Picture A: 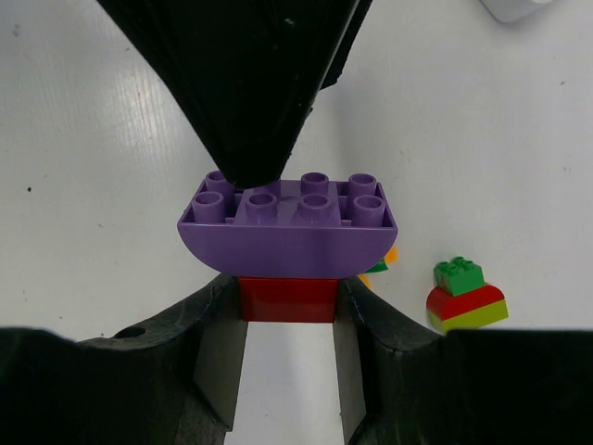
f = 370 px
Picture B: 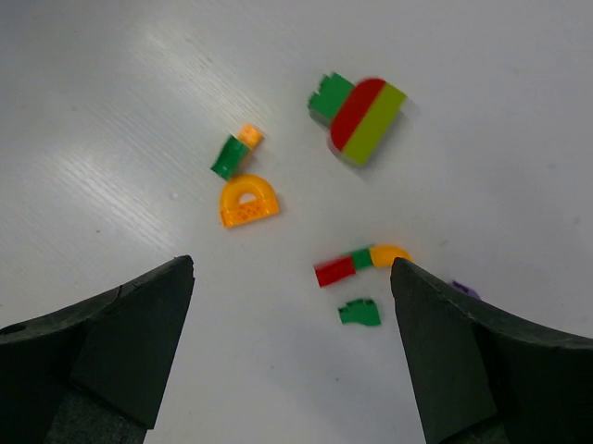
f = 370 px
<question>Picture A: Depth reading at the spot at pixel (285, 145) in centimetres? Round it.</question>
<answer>8 centimeters</answer>
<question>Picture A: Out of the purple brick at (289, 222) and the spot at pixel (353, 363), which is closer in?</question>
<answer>The spot at pixel (353, 363)</answer>
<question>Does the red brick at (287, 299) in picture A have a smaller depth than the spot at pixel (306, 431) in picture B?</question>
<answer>Yes</answer>
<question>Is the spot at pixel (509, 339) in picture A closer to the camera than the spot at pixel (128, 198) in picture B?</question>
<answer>Yes</answer>
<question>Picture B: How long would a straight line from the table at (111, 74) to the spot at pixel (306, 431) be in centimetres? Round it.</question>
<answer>35 centimeters</answer>
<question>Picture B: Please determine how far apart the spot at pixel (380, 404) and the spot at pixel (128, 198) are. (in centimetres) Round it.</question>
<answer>28 centimeters</answer>
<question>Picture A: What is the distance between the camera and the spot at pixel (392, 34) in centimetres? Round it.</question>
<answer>32 centimeters</answer>
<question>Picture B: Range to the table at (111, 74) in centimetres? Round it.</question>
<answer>30 centimeters</answer>
